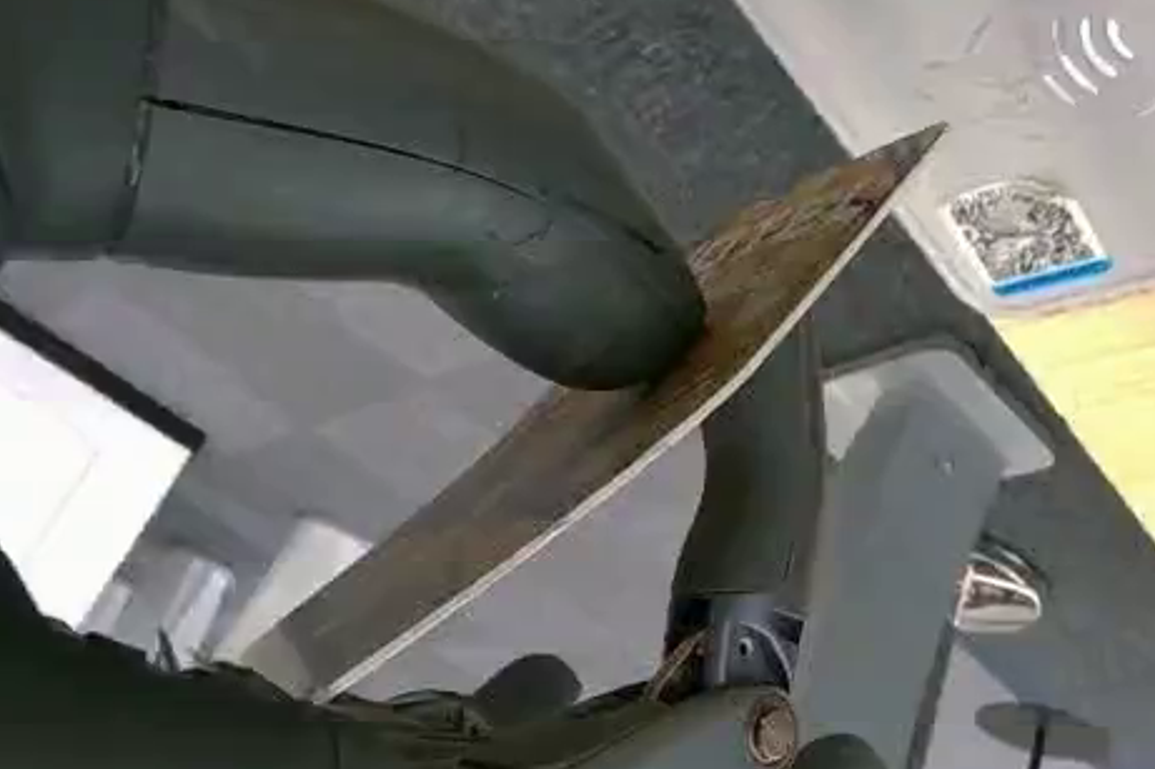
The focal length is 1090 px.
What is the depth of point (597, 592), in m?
2.56
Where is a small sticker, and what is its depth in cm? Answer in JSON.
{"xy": [1018, 219], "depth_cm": 18.1}
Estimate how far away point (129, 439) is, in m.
2.56
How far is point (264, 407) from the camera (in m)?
2.31
